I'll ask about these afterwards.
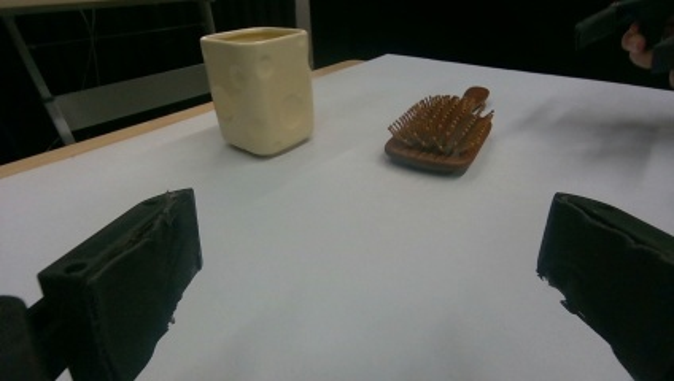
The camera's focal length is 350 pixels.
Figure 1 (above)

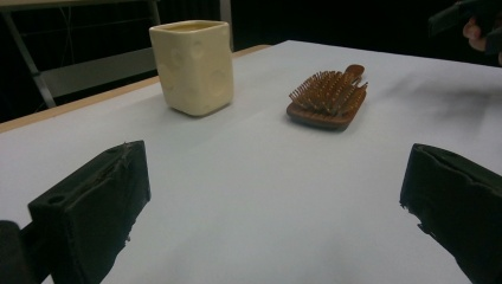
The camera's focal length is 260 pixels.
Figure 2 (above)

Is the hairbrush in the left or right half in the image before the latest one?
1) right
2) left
1
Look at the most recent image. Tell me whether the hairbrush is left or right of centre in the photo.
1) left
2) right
2
